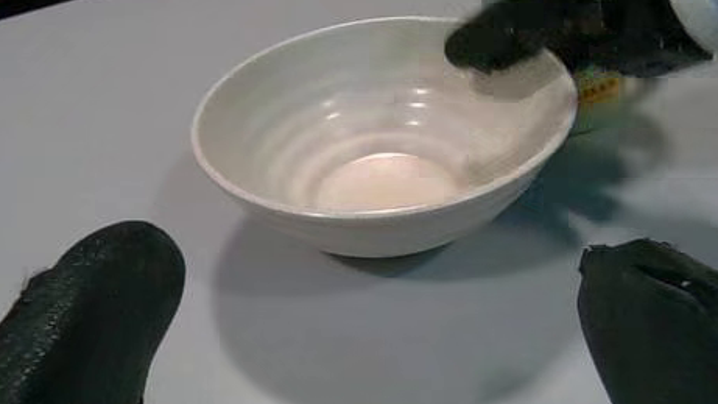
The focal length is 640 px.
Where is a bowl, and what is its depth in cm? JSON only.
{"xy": [382, 133], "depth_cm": 33.2}
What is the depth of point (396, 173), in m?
0.319
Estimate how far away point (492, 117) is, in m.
0.300
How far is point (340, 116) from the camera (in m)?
0.333
